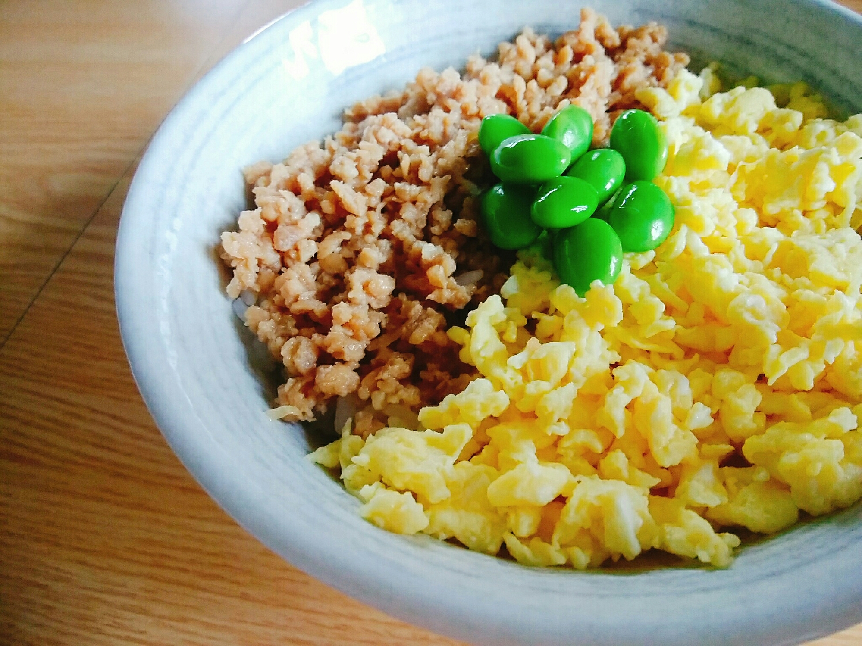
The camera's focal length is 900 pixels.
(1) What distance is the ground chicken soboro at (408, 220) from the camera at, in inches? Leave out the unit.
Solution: 6.7
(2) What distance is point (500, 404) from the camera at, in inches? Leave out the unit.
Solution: 6.0
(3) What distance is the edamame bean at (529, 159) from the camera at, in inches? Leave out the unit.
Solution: 6.4
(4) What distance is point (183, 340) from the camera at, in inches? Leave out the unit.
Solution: 6.0
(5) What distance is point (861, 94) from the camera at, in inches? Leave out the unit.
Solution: 7.2
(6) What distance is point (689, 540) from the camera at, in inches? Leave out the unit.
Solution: 5.4
